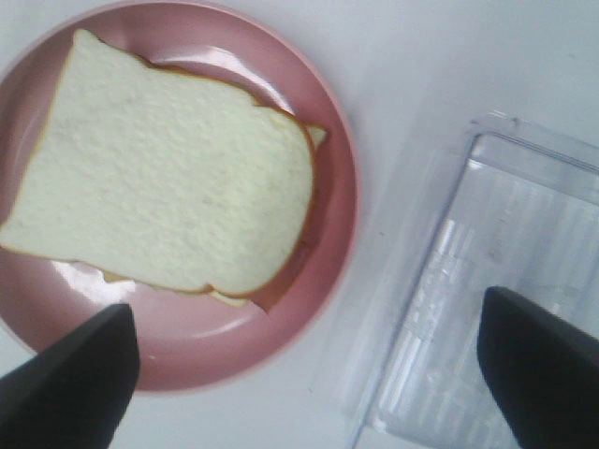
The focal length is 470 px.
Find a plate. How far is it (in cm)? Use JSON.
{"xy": [198, 340], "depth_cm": 26.9}
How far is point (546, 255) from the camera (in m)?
0.281
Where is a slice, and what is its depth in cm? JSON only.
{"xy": [165, 181], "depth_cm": 24.6}
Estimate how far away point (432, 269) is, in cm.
27.9
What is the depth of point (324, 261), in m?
0.261
